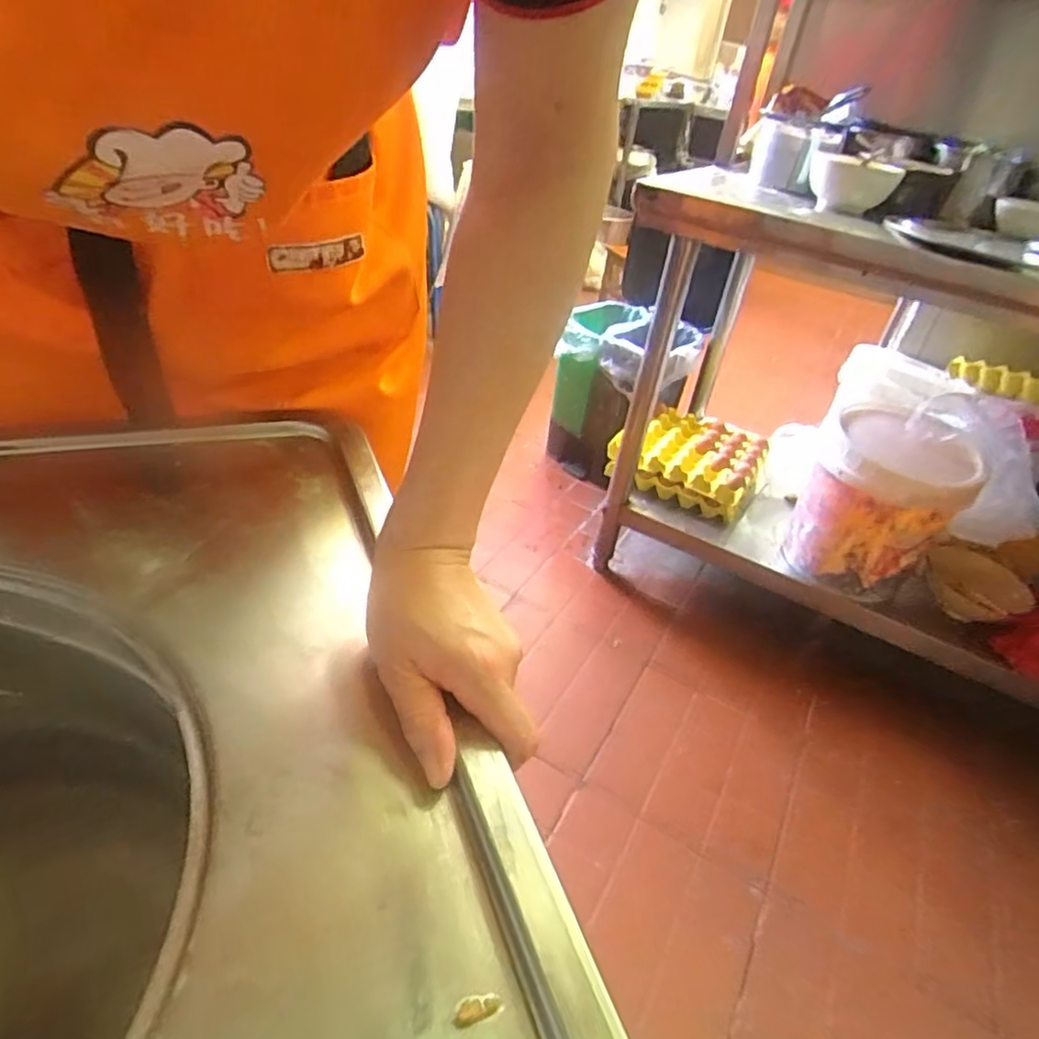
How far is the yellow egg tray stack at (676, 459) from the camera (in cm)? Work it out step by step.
Endpoints: (613, 437), (756, 490)
Physical span ≈ 33.6 cm
Span in pixels = √((756 − 613)² + (490 − 437)²) = 153 px
Focal length ≈ 640 px
Depth = focal length × physical span / span in pixels = 640 × 33.6 / 153 = 140.5 cm
